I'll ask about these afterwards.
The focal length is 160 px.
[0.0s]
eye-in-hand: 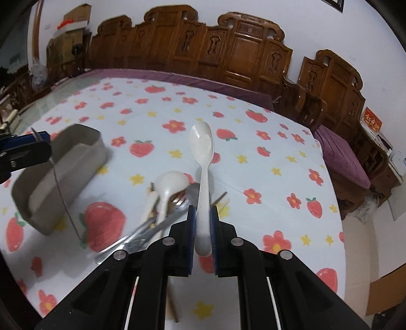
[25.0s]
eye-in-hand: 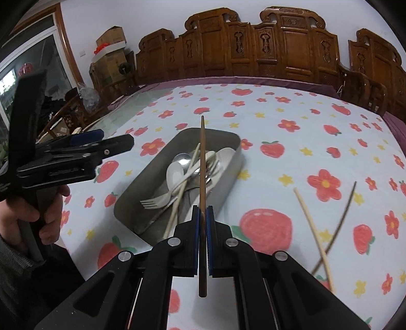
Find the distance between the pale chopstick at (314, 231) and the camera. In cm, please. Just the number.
16.1
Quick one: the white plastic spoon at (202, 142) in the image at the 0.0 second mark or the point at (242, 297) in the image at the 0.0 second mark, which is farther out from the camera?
white plastic spoon at (202, 142) in the image at the 0.0 second mark
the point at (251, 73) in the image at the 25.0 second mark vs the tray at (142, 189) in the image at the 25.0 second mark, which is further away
point at (251, 73) in the image at the 25.0 second mark
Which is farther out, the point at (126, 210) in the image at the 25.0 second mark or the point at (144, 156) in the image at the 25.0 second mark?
point at (144, 156) in the image at the 25.0 second mark
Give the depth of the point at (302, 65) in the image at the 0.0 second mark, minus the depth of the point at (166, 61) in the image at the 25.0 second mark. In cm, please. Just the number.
-51.0
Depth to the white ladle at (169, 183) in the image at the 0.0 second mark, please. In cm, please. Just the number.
22.7
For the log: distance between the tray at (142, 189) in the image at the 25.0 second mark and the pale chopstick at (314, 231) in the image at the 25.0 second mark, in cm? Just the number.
26.5
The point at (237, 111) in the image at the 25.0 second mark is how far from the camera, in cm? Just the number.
42.5
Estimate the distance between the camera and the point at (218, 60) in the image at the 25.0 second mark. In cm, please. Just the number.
115.1
